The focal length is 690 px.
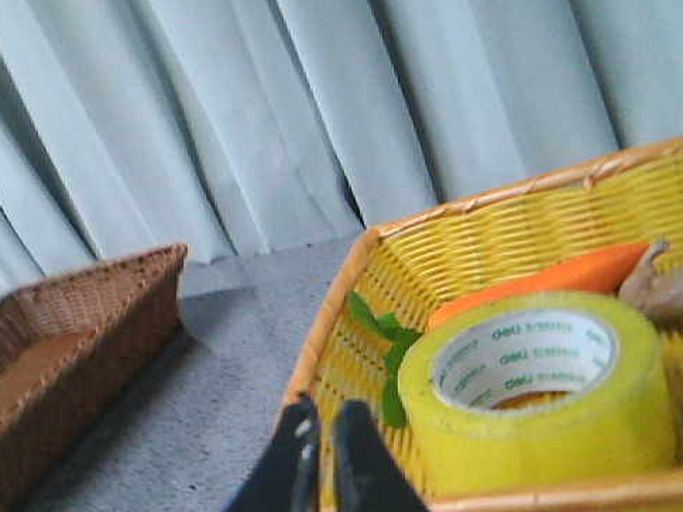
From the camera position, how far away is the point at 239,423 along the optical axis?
44.6 cm

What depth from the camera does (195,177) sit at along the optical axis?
29.13 inches

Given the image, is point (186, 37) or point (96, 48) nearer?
point (186, 37)

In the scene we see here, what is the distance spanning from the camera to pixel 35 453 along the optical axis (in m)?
0.446

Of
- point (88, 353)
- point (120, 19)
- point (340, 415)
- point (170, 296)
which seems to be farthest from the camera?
point (120, 19)

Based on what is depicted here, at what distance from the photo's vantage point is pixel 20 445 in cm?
42.8

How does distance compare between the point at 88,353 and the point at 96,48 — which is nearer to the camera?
the point at 88,353

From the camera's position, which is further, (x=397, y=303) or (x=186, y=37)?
(x=186, y=37)

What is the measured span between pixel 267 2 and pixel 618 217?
35.7 cm

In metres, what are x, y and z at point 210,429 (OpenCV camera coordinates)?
(-0.086, 0.115, 0.453)

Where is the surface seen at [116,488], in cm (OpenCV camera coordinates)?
(-14.0, 14.5, 42.6)

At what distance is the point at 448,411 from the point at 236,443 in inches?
7.15

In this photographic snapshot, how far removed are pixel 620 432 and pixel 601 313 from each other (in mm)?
69

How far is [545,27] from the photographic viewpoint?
0.567m

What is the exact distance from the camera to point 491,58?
0.586 metres

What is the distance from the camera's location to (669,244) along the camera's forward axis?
39.2 centimetres

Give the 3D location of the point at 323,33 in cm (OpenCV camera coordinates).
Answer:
(-1.6, -19.4, 60.4)

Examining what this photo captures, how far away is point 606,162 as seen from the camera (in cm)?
43.6

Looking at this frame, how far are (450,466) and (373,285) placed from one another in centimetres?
17.4

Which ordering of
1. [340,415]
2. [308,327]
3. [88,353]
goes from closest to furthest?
[340,415]
[88,353]
[308,327]

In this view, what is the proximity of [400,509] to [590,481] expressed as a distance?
156 millimetres

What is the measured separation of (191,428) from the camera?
463mm

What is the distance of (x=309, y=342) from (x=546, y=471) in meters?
0.146
